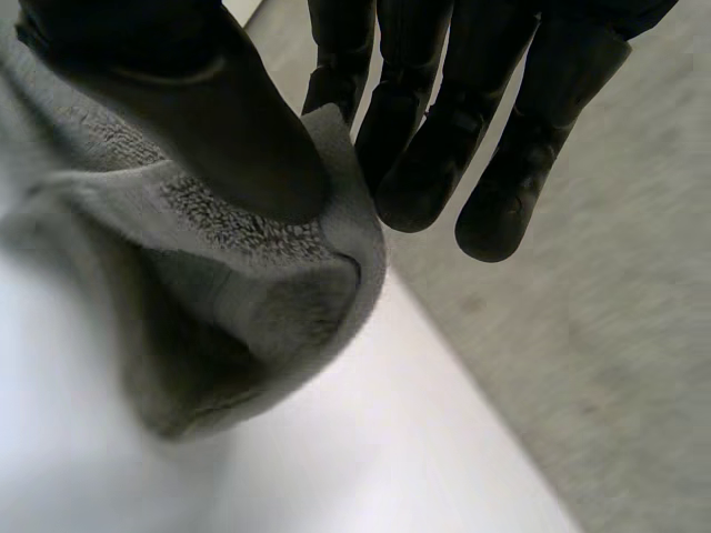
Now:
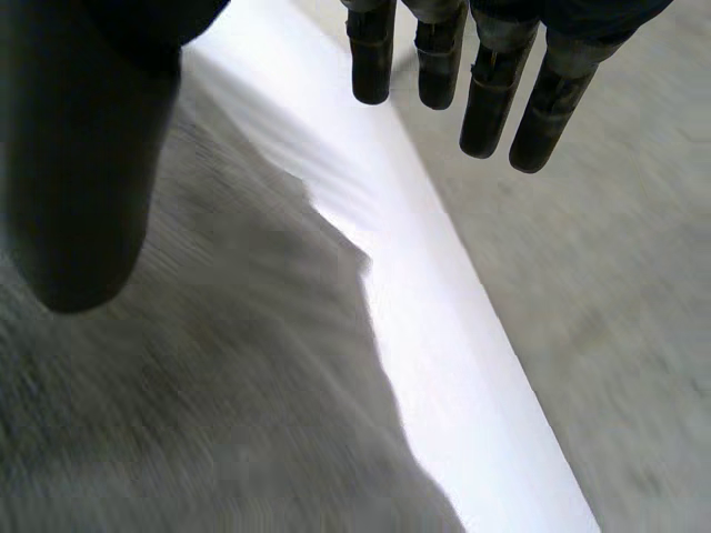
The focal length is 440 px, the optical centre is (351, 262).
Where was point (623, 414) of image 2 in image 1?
[449, 260]
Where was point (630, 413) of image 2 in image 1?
[453, 257]
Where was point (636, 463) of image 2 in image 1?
[463, 292]
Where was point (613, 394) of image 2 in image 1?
[441, 247]
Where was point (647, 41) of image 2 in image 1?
out of view
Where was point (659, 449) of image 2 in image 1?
[475, 275]
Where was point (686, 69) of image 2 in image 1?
out of view
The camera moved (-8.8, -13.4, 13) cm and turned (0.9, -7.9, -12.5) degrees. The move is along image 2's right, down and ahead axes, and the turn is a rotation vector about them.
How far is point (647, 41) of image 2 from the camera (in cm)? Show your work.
In image 1: out of view, so can't triangulate
Depth ≈ 59.8 cm
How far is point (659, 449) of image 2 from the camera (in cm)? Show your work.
In image 1: (475, 275)
Lens distortion: small
Corrected for the turn = (475, 275) rotated by (-0.9, 7.9, 12.5) degrees = (536, 317)
Shift in y = 317 - 449 = -132 px
Pixels from centre = 317 - 262 = 55 px
Depth = (focal length × move down - pixels from centre × move ahead) / shift = (440 × (-13.4) - 55 × 13) / (-132) = (-5896 - 715) / (-132) = -6611 / (-132) = 50.1 cm
